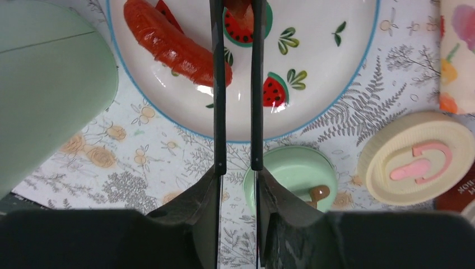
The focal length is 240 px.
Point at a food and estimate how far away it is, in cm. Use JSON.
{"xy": [173, 50], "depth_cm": 18.1}
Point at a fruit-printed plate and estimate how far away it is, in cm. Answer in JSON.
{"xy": [319, 30], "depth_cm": 20.0}
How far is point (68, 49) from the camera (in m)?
0.16
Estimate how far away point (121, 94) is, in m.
0.23
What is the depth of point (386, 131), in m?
0.25
